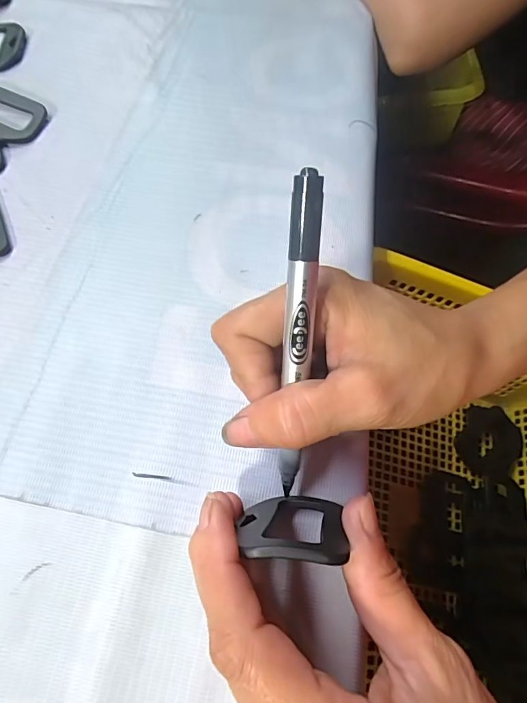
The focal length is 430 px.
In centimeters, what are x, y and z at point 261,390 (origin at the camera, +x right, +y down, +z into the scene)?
(-0.1, 1.5, 16.0)

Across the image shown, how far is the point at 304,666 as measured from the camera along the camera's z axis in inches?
4.54

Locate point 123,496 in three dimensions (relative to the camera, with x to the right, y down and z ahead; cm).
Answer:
(-6.1, 6.3, 18.5)

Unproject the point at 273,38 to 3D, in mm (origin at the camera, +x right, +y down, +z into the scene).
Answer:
(7, -247, 347)

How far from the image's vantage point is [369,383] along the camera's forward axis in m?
0.146

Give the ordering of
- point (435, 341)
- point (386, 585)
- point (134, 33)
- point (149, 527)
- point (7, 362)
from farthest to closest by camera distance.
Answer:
point (134, 33) → point (7, 362) → point (149, 527) → point (435, 341) → point (386, 585)

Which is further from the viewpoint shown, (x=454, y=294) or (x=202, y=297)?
(x=454, y=294)

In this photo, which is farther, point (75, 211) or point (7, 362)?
point (75, 211)

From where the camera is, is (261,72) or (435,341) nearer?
(435,341)

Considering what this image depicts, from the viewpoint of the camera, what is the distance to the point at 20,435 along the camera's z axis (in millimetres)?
194

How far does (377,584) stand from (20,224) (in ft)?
0.849

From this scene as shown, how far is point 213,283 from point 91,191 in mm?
103

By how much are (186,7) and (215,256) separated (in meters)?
0.261

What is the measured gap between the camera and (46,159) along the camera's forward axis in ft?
0.904

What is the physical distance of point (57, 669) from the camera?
156 mm

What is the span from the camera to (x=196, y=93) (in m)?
0.313

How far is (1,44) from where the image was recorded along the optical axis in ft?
1.058

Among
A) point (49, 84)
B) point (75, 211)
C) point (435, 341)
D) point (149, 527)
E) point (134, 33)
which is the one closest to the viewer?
point (435, 341)

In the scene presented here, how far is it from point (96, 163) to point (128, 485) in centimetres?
21.0

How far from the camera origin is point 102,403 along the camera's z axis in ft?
0.672

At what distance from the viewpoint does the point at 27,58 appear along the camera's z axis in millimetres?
316

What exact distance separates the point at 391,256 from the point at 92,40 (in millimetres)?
284

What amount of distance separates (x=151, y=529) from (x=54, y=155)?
0.795ft
